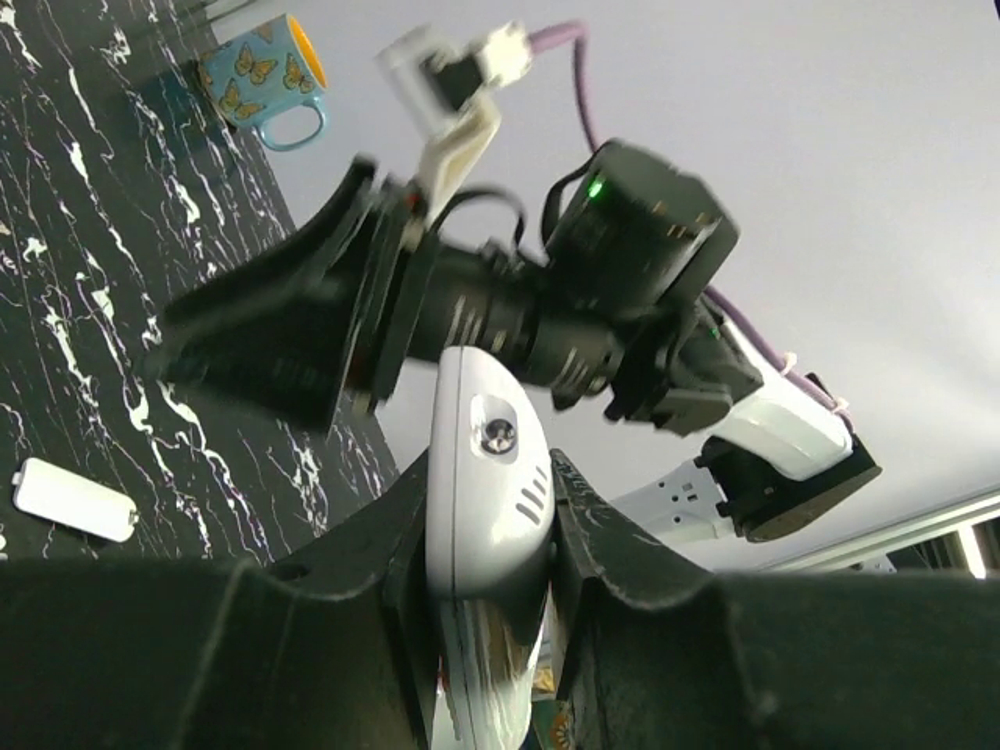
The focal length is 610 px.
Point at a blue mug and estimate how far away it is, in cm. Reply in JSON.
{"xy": [264, 78], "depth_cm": 65.8}
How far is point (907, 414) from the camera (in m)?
0.85
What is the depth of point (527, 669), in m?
0.10
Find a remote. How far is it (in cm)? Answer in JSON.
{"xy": [486, 516], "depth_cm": 8.5}
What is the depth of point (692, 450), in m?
0.88
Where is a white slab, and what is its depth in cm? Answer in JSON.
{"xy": [69, 497], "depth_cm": 29.6}
